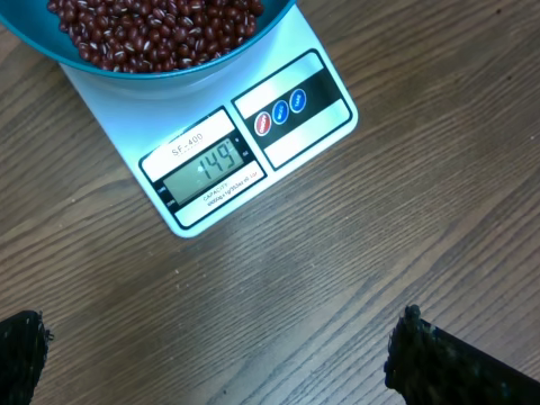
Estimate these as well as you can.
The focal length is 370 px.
tool tip to the scale at (x=214, y=136): 0.17 meters
tool tip to the display at (x=218, y=161): 0.16 meters
